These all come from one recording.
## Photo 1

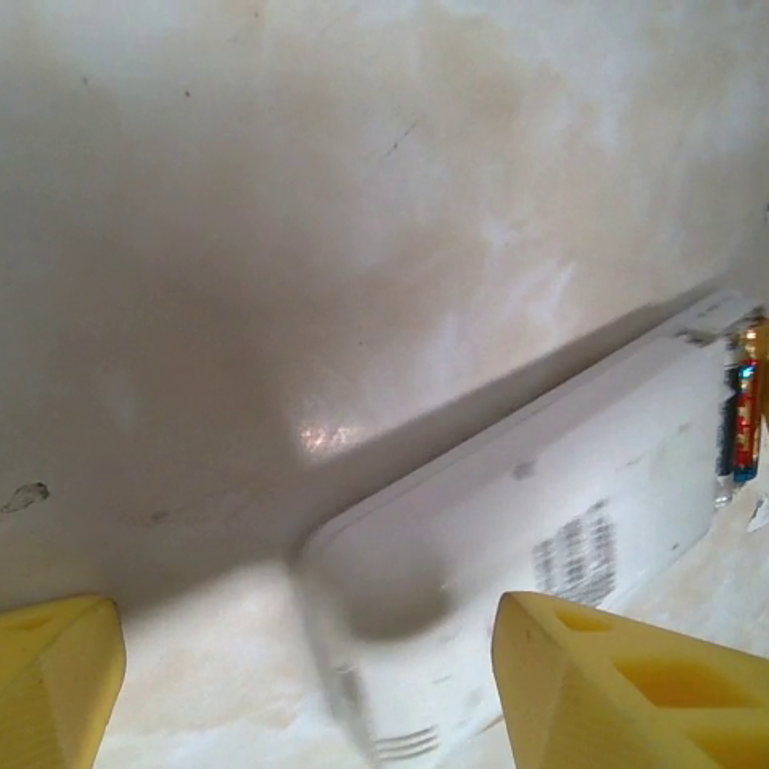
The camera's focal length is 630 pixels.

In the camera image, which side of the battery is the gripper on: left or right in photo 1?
left
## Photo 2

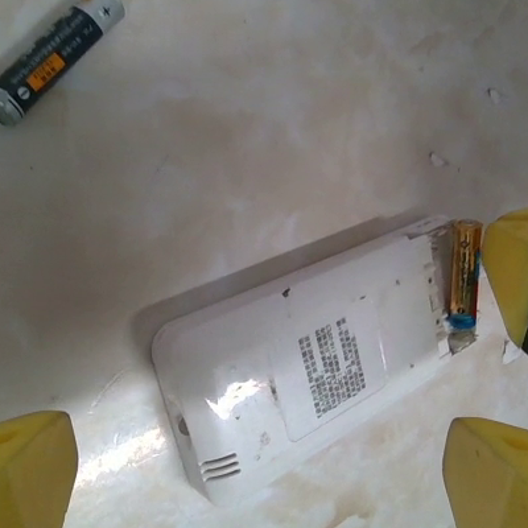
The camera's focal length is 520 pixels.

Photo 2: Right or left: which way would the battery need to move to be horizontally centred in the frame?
right
